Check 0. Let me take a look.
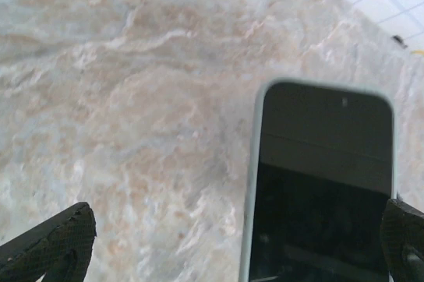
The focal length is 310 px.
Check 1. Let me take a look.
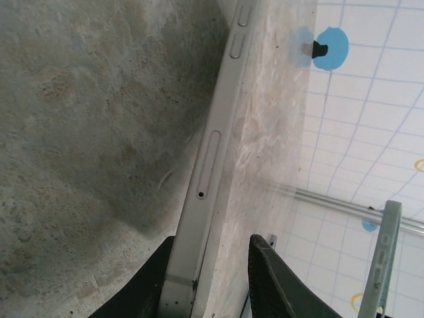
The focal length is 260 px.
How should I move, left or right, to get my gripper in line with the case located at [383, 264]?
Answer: right
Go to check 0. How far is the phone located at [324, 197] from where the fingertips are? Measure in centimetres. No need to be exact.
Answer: 7cm
